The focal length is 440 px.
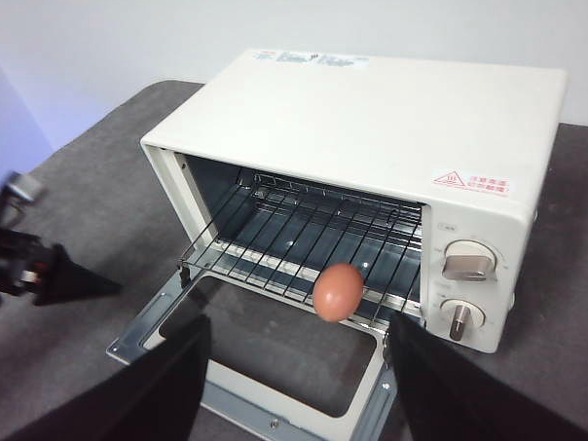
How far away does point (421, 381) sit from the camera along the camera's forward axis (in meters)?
0.10

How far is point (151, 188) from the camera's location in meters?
0.72

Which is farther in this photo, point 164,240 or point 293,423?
point 164,240

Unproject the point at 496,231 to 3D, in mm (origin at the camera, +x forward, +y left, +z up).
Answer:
(300, -139, -7)

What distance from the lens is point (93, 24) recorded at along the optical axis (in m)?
0.93

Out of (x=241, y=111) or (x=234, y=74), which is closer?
(x=241, y=111)

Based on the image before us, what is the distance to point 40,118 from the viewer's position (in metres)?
1.26

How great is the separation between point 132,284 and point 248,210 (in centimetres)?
17.8

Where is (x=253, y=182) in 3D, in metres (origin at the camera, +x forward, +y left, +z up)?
(0.589, 0.054, 0.051)

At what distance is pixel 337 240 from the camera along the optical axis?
552 mm

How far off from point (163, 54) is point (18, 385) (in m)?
0.68

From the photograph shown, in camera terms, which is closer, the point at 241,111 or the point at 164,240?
the point at 241,111

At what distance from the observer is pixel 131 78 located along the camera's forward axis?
100.2cm

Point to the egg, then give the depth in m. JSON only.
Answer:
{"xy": [337, 290], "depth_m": 0.407}

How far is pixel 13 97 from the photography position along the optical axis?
1.18 m

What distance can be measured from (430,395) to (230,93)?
0.43 metres

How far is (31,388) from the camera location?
486 mm

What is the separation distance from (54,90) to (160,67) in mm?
382
